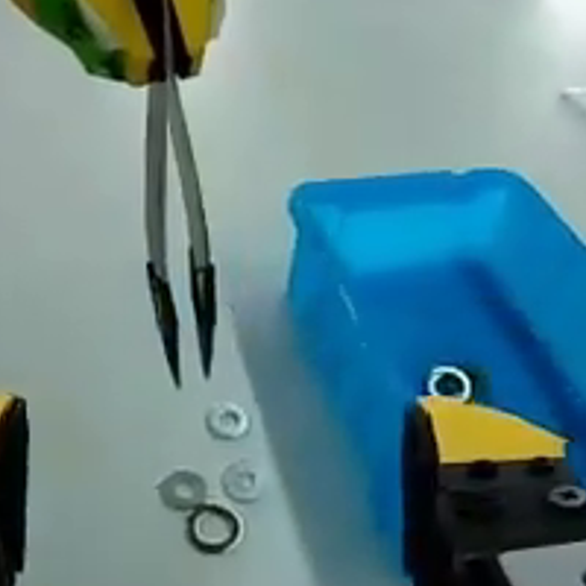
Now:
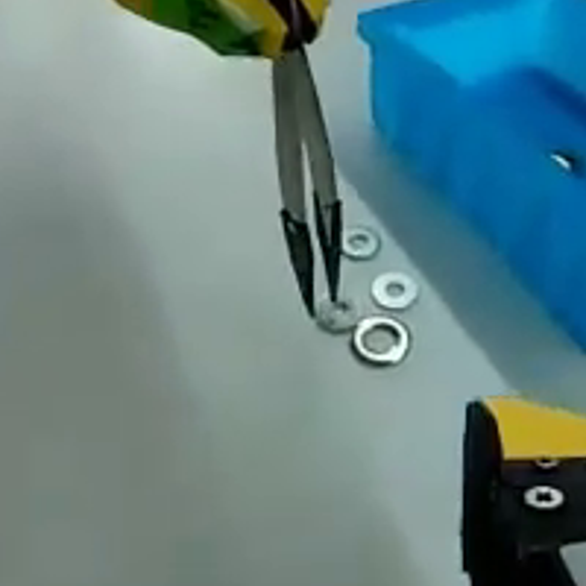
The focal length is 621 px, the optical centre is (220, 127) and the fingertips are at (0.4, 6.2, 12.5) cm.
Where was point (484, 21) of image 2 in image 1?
[431, 210]
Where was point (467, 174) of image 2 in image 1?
[356, 381]
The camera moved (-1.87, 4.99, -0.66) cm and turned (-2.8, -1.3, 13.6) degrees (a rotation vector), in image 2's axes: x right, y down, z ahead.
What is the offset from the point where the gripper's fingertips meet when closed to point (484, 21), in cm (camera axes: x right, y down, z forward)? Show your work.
In image 1: (431, 210)
Lens distortion: too large to triangulate
Estimated depth ≈ 27.7 cm
Right of the camera ≈ 12.7 cm
Down from the camera ≈ -5.1 cm
Offset = (right, down, depth) − fingertips = (12.7, -5.1, 27.7) − (0.4, 6.2, 12.5) = (12.3, -11.3, 15.2) cm
Between the fingers? no
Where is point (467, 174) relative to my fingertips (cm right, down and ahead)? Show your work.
In image 1: (356, 381)
Lens distortion: too large to triangulate
Estimated depth ≈ 21.1 cm
Right of the camera ≈ 8.9 cm
Down from the camera ≈ 1.7 cm
Offset = (right, down, depth) − fingertips = (8.9, 1.7, 21.1) − (0.4, 6.2, 12.5) = (8.5, -4.5, 8.6) cm
Between the fingers? no
